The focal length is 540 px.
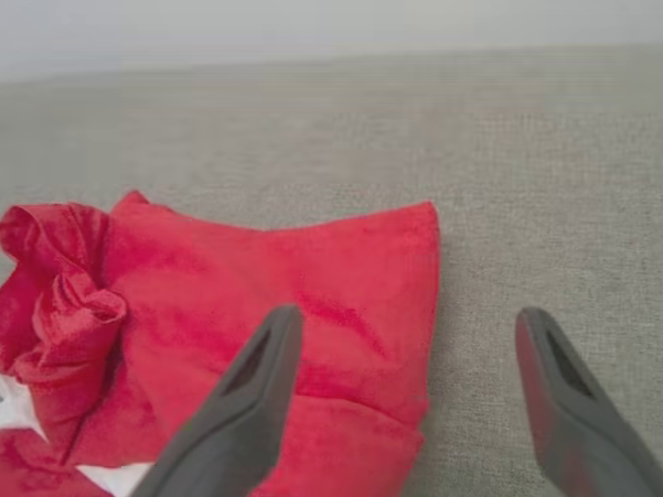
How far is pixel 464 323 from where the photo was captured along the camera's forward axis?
0.237 meters

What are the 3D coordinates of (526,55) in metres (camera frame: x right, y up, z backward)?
(0.138, 0.137, -0.364)

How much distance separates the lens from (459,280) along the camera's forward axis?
251 mm

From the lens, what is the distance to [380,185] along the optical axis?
305mm

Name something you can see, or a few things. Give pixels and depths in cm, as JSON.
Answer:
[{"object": "garment", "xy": [317, 315], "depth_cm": 21.6}]

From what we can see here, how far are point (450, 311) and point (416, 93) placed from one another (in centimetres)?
17.7

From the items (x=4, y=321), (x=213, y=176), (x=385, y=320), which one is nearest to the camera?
(x=385, y=320)

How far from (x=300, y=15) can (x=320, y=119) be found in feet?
1.021

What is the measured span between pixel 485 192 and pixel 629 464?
22.6 centimetres

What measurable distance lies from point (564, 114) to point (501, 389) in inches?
7.10

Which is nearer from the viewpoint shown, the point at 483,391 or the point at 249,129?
the point at 483,391

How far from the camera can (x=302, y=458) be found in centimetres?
17.5

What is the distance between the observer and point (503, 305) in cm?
23.6

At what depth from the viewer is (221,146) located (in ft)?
1.217

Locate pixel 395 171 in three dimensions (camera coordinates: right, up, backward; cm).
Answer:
(3.7, 4.5, -31.0)

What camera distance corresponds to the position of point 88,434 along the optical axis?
230mm

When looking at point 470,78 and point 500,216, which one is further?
point 470,78

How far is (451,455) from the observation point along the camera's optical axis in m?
0.207
